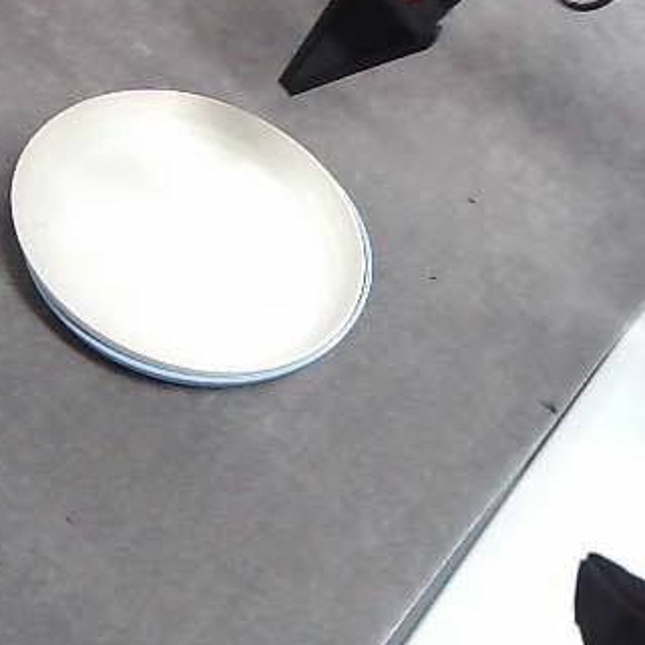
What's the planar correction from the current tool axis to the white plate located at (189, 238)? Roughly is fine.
You'd move 3 centimetres left and 5 centimetres down.
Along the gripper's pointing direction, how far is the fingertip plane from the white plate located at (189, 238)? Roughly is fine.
42 centimetres.
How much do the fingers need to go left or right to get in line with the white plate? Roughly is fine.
3 centimetres left, approximately.
